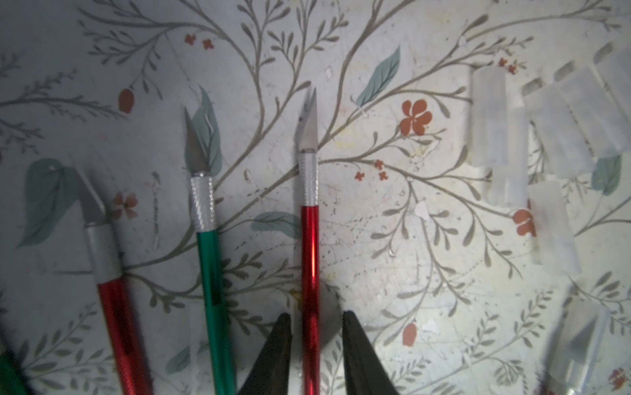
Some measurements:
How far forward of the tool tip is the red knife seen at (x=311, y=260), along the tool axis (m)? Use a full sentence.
The approach-axis offset between the TCP and the red knife seen at (x=311, y=260) is 0.008 metres.
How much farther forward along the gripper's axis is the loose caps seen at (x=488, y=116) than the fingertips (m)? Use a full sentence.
Depth-wise, along the approach, the loose caps seen at (x=488, y=116) lie in front of the fingers by 0.041 metres.
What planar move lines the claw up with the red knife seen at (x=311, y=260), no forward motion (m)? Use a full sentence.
Aiming the tool tip at the red knife seen at (x=311, y=260) without moving forward requires 0.002 metres left and 0.025 metres up.
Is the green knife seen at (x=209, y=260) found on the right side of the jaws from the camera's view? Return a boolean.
False
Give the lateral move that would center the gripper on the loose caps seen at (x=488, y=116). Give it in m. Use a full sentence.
Centering the tool tip on the loose caps seen at (x=488, y=116) calls for a sideways translation of 0.078 metres right.
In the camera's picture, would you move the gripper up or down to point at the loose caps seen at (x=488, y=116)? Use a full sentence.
In my own camera frame, to point at the loose caps seen at (x=488, y=116) I have to go up.
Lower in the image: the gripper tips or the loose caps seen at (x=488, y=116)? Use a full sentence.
The gripper tips are lower in the image.
